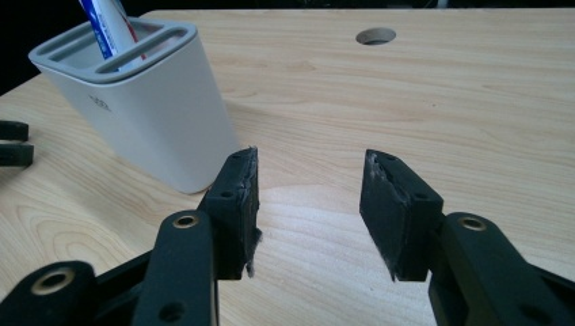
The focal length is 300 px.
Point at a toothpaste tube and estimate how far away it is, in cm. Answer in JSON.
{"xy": [113, 29], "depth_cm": 20.8}
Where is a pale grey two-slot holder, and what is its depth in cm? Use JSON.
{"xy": [144, 94], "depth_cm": 18.2}
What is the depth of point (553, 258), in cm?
16.2
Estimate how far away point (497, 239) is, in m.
0.064
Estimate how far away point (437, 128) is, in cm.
24.6
